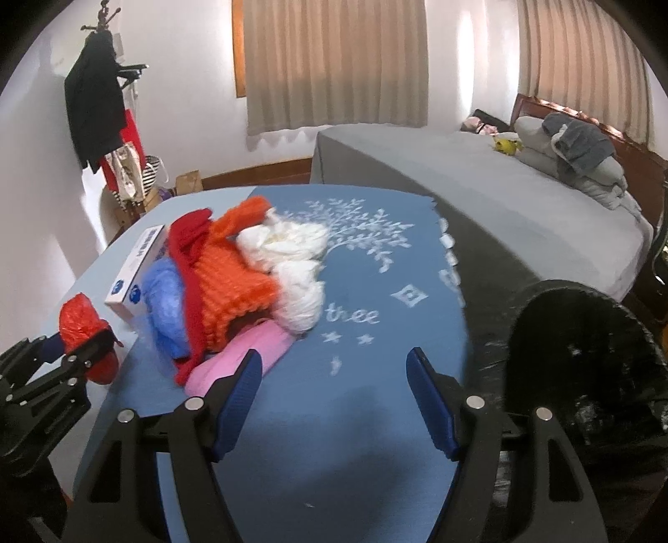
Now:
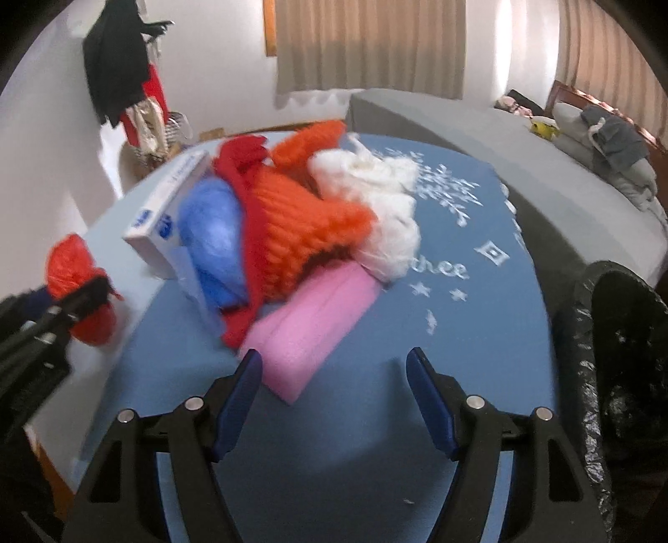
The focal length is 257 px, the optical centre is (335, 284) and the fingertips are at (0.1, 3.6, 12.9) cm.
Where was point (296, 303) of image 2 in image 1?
[223, 355]
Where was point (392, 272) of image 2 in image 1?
[298, 326]
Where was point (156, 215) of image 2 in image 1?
[127, 285]
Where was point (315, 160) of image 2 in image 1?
[239, 237]
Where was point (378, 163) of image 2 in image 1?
[294, 232]
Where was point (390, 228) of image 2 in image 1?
[293, 293]
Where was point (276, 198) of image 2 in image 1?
[209, 273]
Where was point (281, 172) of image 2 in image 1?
[218, 245]
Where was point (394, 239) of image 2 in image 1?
[295, 302]
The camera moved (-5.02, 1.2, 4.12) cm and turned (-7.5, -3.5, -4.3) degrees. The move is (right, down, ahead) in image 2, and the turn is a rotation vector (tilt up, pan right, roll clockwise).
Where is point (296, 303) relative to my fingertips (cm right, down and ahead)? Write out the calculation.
In image 1: (223, 355)
Lens distortion: too large to triangulate
Depth: about 13.5 cm
Right of the camera = (x - centre x) * depth / focal length = (296 - 335) * 13.5 / 257 = -2.0 cm
Down from the camera = (y - centre y) * depth / focal length = (303 - 284) * 13.5 / 257 = 1.0 cm
Offset = (right, down, depth) - fingertips = (-2.0, 1.0, 13.5) - (0.1, 3.6, 12.9) = (-2.1, -2.6, 0.6) cm
If I closed now, would that point be between the fingertips? no
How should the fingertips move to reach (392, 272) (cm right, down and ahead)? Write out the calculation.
In image 1: (298, 326)
Lens distortion: small
Without the rotation = (298, 326) rotated by (7.5, 3.5, 4.3) degrees = (313, 290)
Parallax in x = 313 - 392 = -79 px
Pixels from centre = 313 - 335 = -22 px
Depth = (focal length * move right - pixels from centre * move ahead) / parallax = (257 * (-5.02) - (-22) * 4.12) / (-79) = (-1290.14 - (-90.64)) / (-79) = -1199.5 / (-79) = 15.2 cm
Right of the camera = (x - centre x) * depth / focal length = (392 - 335) * 15.2 / 257 = 3.4 cm
Down from the camera = (y - centre y) * depth / focal length = (272 - 284) * 15.2 / 257 = -0.7 cm
Offset = (right, down, depth) - fingertips = (3.4, -0.7, 15.2) - (0.1, 3.6, 12.9) = (3.3, -4.3, 2.3) cm
If I closed now, would that point be between the fingertips? no
